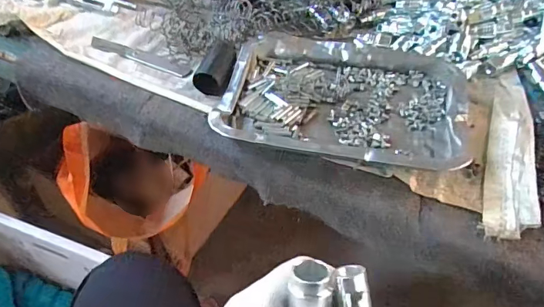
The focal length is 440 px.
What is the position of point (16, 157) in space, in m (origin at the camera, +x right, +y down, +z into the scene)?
(-0.564, 0.009, 0.976)

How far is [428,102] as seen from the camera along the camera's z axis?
488 millimetres

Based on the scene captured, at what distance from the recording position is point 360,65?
0.53 meters

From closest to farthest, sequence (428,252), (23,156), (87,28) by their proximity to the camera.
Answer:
(428,252) → (87,28) → (23,156)

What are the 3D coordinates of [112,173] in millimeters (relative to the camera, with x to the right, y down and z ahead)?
(-343, 44, 948)

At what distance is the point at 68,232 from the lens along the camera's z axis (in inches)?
43.03

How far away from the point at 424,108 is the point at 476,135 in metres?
0.06

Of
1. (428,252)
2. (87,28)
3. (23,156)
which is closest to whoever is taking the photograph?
(428,252)

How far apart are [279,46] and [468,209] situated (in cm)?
28.6

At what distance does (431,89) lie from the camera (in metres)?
0.51

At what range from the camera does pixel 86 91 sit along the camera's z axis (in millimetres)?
536

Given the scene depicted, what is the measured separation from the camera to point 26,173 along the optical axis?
1003 millimetres

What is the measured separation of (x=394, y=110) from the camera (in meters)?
0.48

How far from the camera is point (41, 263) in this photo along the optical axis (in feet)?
2.65

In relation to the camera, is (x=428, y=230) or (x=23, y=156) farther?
(x=23, y=156)

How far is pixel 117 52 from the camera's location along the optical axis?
0.57 meters

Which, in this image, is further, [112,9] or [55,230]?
[55,230]

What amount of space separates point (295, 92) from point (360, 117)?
0.08 m

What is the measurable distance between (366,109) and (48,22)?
17.14 inches

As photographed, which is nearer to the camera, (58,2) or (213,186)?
(58,2)

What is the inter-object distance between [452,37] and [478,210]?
0.821ft

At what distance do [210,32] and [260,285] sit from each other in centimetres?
39.9

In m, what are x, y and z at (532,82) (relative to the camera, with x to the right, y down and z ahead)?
(0.312, -0.085, 0.529)
